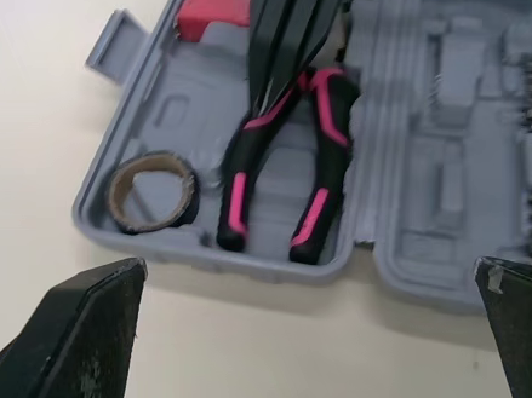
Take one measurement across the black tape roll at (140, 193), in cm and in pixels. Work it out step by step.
Physical size ≈ 4.1 cm
Edges: (106, 201), (198, 182)
Size in the image = √((198 - 106)² + (201 - 182)²) = 94 px
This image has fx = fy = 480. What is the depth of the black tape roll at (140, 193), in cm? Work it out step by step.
Depth = focal length × physical size / size in the image = 480 × 4.1 / 94 = 20.9 cm
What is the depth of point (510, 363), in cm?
8.8
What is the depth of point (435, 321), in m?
0.19
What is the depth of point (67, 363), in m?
0.06
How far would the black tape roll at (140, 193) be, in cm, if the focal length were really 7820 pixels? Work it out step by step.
Depth = focal length × physical size / size in the image = 7820 × 4.1 / 94 = 341.1 cm
